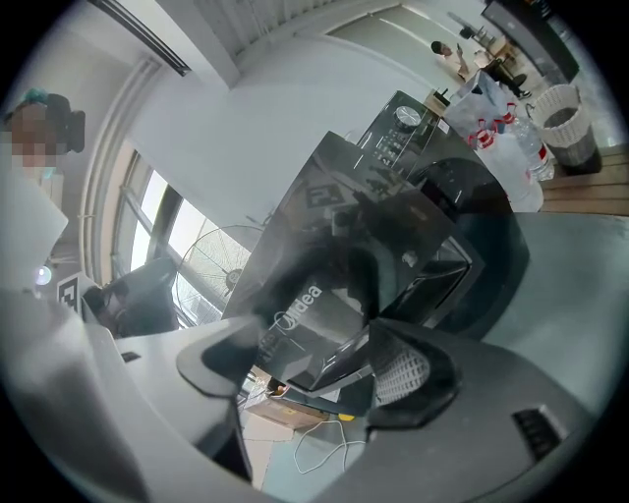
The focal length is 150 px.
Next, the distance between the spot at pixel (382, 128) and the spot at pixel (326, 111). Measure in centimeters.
Just about 104.1 centimetres.
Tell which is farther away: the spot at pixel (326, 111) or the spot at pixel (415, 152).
I think the spot at pixel (326, 111).
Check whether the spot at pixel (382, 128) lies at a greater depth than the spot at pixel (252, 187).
No.
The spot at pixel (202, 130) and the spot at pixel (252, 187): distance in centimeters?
It's about 89.2 centimetres.
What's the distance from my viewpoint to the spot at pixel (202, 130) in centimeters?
Approximately 100.7 centimetres.
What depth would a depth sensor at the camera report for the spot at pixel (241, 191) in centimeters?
The spot at pixel (241, 191) sits about 107.1 centimetres away.
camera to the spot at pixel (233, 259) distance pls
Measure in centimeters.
The camera is 100.2 centimetres from the spot at pixel (233, 259).
